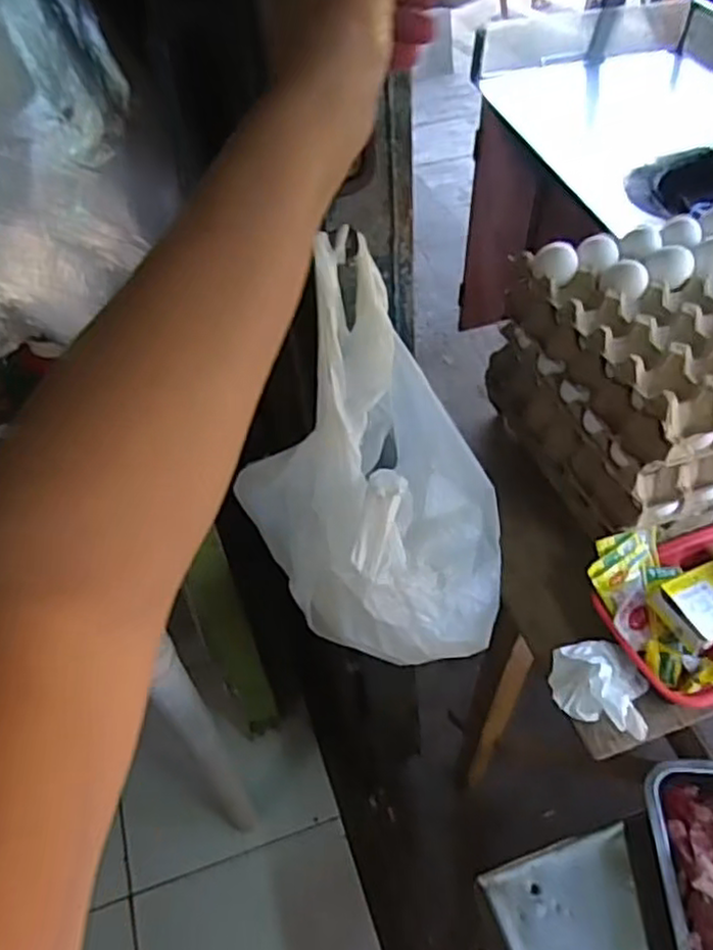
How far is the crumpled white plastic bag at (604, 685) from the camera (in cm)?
61.5
